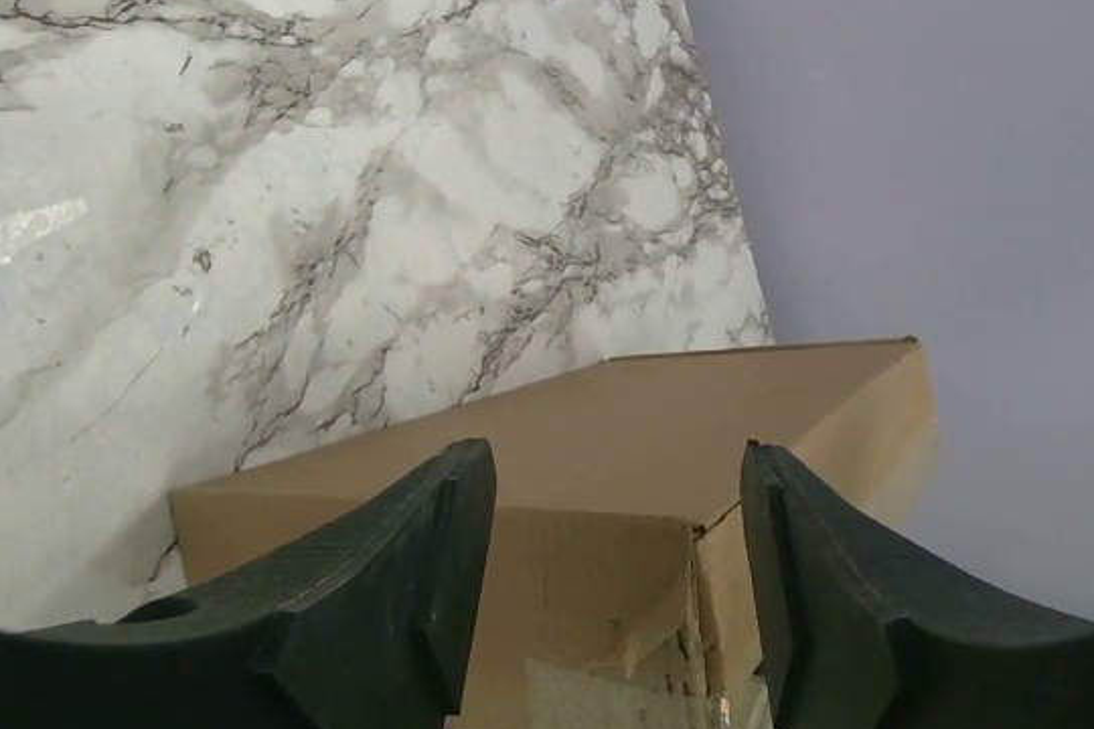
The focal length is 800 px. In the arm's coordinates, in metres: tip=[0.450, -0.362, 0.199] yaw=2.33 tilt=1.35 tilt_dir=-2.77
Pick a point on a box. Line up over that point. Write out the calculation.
Box: at (616, 632)
Where the gripper would land: (118, 497)
Gap right in the picture ≈ 0.022 m
Gap up in the picture ≈ -0.033 m
Picture right, in the arm's axes = (cos(yaw), sin(yaw)) = (cos(2.33), sin(2.33)) = (-0.688, 0.725)
Picture up, in the arm's axes = (-sin(yaw), cos(yaw)) = (-0.725, -0.688)
Move = gap right * picture right + gap up * picture up = 0.022 * (-0.688, 0.725) + (-0.033) * (-0.725, -0.688) = (0.009, 0.039) m
Goal = tip + move = (0.450, -0.362) + (0.009, 0.039) = (0.459, -0.323) m
Distance to move = sqrt(0.009^2 + 0.039^2) = 0.040 m
Lined up before the move (within 0.02 m)? 0.040 >= 0.02, so no
